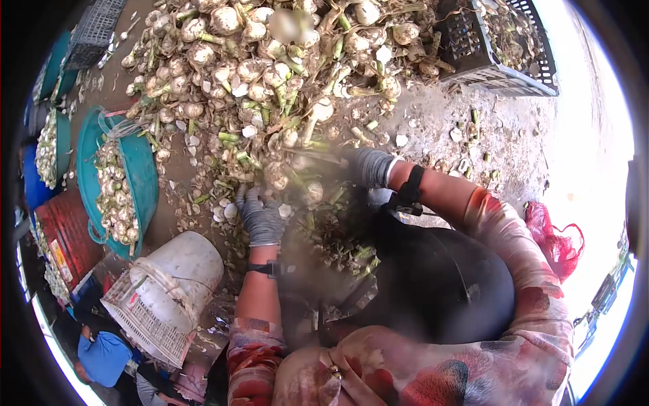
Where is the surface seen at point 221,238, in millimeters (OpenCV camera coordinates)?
(-333, 100, 598)

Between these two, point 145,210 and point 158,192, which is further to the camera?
point 158,192

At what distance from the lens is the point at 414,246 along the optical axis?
23.6cm

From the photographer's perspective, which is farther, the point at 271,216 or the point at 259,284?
the point at 271,216

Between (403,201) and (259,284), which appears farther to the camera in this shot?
(403,201)

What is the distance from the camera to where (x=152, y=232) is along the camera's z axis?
0.605 m

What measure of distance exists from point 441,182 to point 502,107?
45.1cm

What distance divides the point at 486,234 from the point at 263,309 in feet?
1.254

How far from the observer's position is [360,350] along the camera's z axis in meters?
0.172

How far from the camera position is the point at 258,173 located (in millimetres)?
456

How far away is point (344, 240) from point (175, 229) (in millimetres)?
588

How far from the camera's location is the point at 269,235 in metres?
0.383

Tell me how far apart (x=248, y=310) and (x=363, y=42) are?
1.656 ft

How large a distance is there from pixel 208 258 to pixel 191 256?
0.059m

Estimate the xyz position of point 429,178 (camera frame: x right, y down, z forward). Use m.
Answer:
(0.172, -0.048, 0.313)

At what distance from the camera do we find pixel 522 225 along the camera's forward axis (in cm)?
20.6

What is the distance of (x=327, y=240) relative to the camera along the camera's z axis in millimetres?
552

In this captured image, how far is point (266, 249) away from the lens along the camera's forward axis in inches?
14.81

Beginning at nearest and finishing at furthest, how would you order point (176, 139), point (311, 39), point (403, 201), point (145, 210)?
point (311, 39)
point (403, 201)
point (145, 210)
point (176, 139)

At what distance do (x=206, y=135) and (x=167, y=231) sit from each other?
403mm

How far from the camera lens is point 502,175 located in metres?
0.490

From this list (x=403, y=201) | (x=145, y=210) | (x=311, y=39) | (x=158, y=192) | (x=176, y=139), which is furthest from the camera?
(x=158, y=192)

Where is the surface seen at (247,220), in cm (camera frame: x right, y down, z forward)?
(-16.0, 2.7, 40.1)
